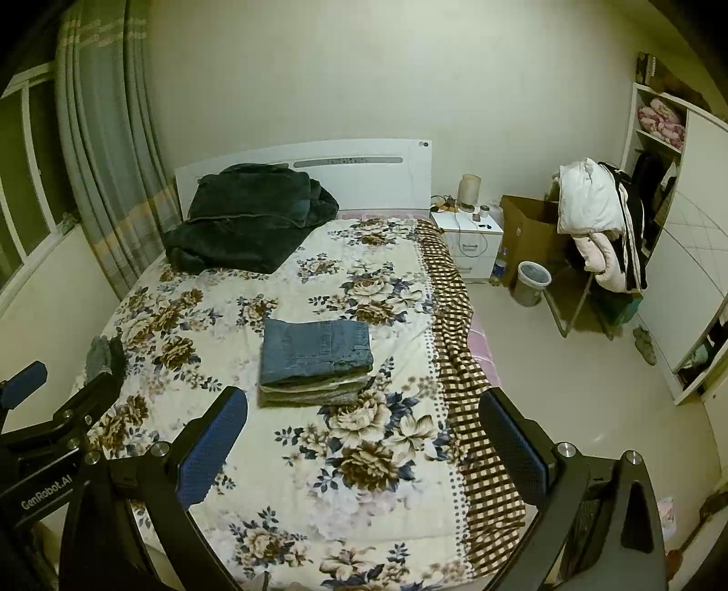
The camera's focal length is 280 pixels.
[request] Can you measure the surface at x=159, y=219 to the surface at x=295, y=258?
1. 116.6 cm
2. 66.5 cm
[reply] 1
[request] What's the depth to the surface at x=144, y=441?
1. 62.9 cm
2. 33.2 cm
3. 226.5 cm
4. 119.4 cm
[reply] 1
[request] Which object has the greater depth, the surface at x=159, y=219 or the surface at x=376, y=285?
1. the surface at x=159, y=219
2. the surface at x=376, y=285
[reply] 1
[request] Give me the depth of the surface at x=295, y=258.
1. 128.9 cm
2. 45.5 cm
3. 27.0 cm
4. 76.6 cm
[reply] 1
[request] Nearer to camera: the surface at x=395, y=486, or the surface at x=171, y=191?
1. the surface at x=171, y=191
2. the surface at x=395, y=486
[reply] 2
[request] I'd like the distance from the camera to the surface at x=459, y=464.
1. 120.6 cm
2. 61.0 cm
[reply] 2
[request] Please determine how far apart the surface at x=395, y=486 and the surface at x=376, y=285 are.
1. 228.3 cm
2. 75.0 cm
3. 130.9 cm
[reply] 2
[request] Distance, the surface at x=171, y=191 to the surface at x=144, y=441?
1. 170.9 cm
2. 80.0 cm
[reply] 1
